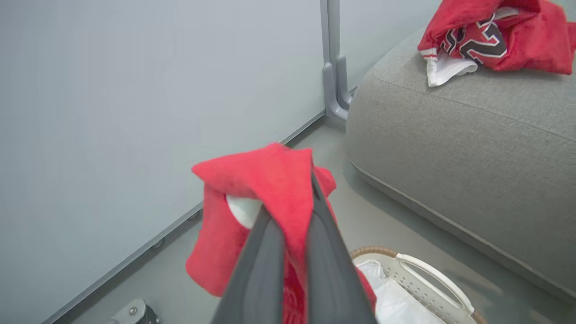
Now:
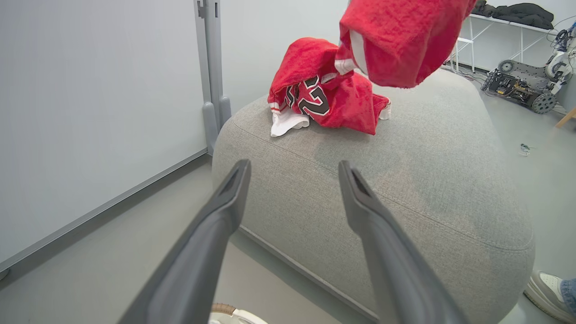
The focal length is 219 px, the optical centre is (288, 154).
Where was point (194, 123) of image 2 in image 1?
[315, 86]
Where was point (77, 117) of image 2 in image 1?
[236, 91]
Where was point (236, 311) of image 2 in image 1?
[399, 255]
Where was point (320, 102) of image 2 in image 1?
[496, 42]
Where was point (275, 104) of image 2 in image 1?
[433, 50]
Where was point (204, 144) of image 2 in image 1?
[323, 106]
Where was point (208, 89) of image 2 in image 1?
[327, 49]
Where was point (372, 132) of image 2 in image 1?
[568, 71]
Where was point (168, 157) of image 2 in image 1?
[295, 121]
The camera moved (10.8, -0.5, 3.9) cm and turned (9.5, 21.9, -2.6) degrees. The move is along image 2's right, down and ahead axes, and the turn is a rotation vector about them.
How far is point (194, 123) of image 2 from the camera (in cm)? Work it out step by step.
Match in image 1: (315, 86)
Lens distortion: small
Corrected for the turn = (315, 86) rotated by (-9.5, -21.9, 2.6) degrees = (233, 123)
Disparity in x = 233 − 194 = 39 px
Pixels from centre = 233 − 288 = -55 px
Depth = (focal length × move right − pixels from centre × move ahead) / disparity = (219 × 10.8 − (-55) × 3.9) / 39 = (2365.2 − (-214.5)) / 39 = 2579.7 / 39 = 66.1 cm
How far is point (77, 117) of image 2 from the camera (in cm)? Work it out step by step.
Match in image 1: (236, 91)
Lens distortion: too large to triangulate
Estimated depth ≈ 40.3 cm
